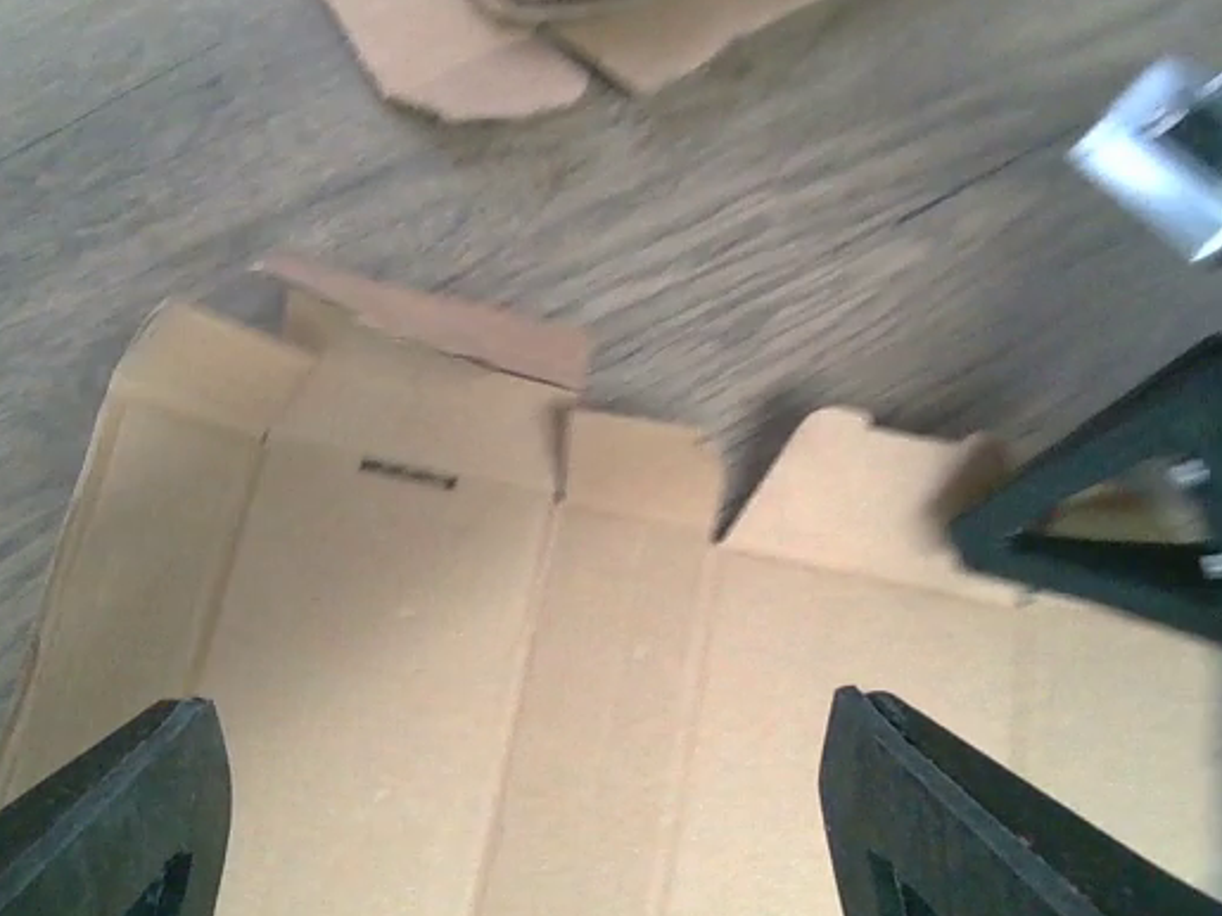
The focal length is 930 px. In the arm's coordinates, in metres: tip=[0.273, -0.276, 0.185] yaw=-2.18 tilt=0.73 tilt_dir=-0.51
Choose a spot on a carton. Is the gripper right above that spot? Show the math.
Carton: at (523, 705)
Spot straight below the gripper: (583, 713)
Offset right in the image ≈ -0.018 m
Offset up in the image ≈ 0.002 m
Image right, in the arm's axes = (cos(yaw), sin(yaw)) = (cos(-2.18), sin(-2.18)) = (-0.572, -0.820)
Image up, in the arm's axes = (-sin(yaw), cos(yaw)) = (0.820, -0.572)
Move = offset right × image right + offset up × image up = -0.018 × (-0.572, -0.820) + 0.002 × (0.820, -0.572) = (0.012, 0.014) m
Target = tip + move = (0.273, -0.276) + (0.012, 0.014) = (0.285, -0.262) m
Length of the move = √(0.012² + 0.014²) = 0.018 m
Lined up (within 0.02 m)? 0.018 < 0.02, so yes
